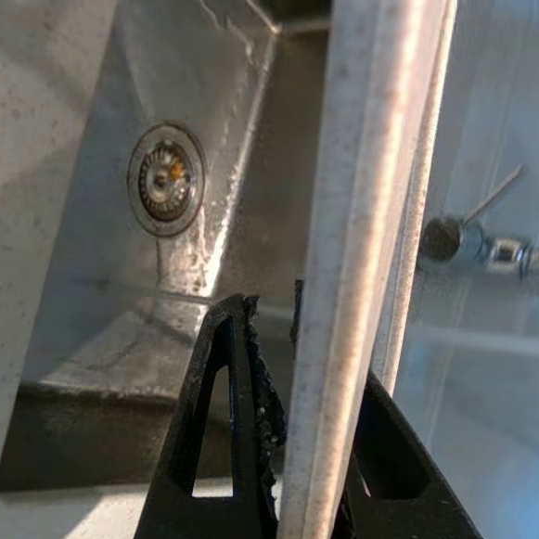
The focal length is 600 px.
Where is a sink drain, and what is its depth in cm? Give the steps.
Pixel: (167, 160)
Opposite edges: (165, 123), (165, 236)
Size in pixels = 236 - 123 = 113 px
True size ≈ 11.5 cm
Depth = focal length × true size / size in pixels = 600 × 11.5 / 113 = 61.1 cm
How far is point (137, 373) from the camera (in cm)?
65.2
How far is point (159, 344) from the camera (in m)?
0.67
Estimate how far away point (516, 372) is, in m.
0.63
